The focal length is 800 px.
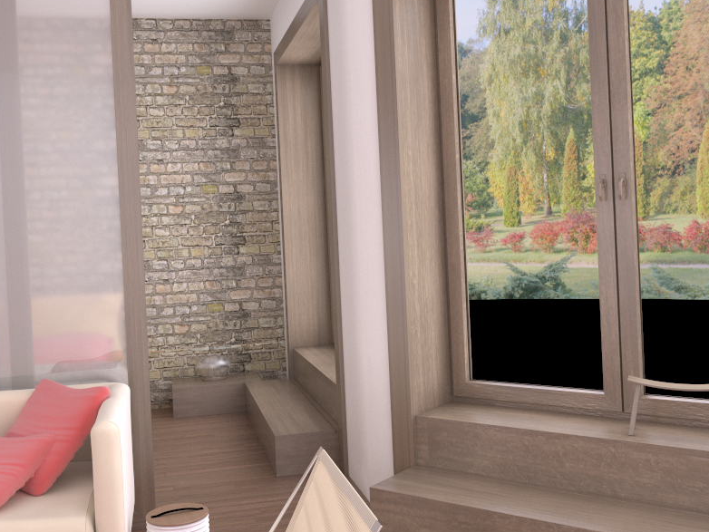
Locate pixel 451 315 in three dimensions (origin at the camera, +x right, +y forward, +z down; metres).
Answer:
(0.51, 4.20, 0.26)

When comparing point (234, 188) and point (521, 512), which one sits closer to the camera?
point (521, 512)

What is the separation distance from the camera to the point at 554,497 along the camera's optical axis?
342 centimetres

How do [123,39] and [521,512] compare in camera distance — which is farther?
[123,39]

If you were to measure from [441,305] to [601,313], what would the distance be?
82cm

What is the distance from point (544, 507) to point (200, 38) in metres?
4.89

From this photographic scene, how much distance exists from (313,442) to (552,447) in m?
1.62

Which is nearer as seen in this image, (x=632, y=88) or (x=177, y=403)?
(x=632, y=88)

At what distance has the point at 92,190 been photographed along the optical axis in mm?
3821

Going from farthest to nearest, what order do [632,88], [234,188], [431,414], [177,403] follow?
[234,188] > [177,403] > [431,414] > [632,88]

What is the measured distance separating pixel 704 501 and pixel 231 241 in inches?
176

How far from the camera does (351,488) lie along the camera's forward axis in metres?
2.00

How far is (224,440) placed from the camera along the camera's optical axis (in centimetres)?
556

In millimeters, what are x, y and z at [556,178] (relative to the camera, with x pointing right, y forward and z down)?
(961, 3839, -420)

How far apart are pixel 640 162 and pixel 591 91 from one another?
15.6 inches

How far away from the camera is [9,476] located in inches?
117

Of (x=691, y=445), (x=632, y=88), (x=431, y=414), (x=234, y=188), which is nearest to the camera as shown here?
(x=691, y=445)

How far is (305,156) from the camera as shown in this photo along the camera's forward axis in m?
6.47

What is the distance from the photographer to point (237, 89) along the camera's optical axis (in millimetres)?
6757

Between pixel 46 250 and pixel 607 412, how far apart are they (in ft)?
8.98

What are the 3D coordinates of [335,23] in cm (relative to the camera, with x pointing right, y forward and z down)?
(-10, 434, -132)

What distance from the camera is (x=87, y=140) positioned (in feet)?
12.5

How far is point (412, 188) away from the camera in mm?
3983
